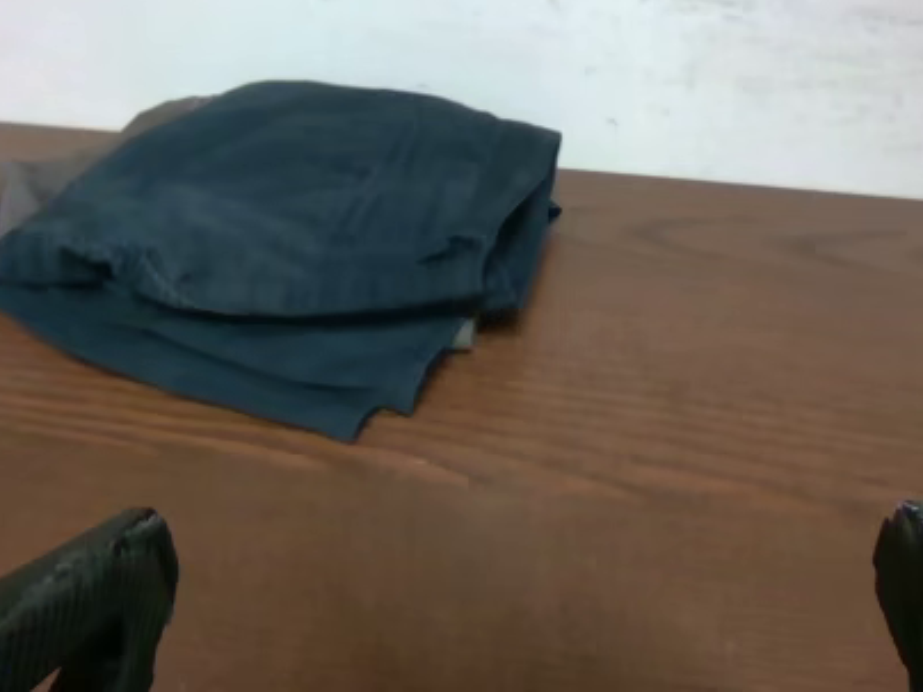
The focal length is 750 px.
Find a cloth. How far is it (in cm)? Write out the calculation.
Position in the image: (261, 261)
Endpoints: (72, 180), (521, 304)
Span in pixels = √((521 - 72)² + (304 - 180)²) = 466 px
Actual span ≈ 24.4 cm
Depth = focal length · actual span / span in pixels = 750 · 24.4 / 466 = 39.3 cm
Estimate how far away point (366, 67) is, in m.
0.558
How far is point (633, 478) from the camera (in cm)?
32.2
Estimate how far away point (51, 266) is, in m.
0.349
